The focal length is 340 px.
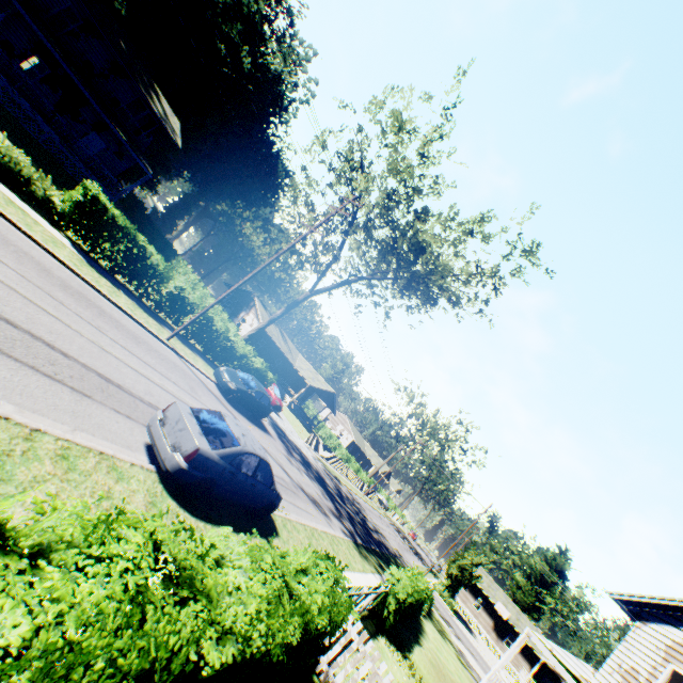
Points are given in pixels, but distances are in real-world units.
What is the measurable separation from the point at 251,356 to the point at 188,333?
499cm

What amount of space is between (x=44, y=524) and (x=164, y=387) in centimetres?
1014

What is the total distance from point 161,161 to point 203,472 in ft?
164

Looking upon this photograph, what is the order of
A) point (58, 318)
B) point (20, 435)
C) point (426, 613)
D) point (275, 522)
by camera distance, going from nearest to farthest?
1. point (20, 435)
2. point (58, 318)
3. point (275, 522)
4. point (426, 613)

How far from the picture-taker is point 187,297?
18812mm

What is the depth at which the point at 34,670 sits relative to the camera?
171 cm

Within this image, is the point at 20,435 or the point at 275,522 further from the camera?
the point at 275,522

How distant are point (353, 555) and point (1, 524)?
58.9 feet

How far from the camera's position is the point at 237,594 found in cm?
348

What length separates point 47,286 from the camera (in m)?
9.31

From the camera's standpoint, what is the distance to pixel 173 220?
6925cm

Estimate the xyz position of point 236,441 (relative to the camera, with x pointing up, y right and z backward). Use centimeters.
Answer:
(-236, -249, -808)

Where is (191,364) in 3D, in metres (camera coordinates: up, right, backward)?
(-1.15, -7.48, -17.05)

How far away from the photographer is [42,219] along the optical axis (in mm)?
12922

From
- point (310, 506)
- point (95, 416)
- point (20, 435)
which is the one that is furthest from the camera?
point (310, 506)

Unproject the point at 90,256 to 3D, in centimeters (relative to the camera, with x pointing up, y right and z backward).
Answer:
(371, -1100, -1495)

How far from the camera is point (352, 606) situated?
603cm

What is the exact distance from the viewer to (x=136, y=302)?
16.1 meters

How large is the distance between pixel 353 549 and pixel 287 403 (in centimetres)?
3092

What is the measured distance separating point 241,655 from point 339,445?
5832cm

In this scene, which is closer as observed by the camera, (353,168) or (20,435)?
(20,435)

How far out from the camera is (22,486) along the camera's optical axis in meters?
4.27

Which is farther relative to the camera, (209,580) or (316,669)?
(316,669)
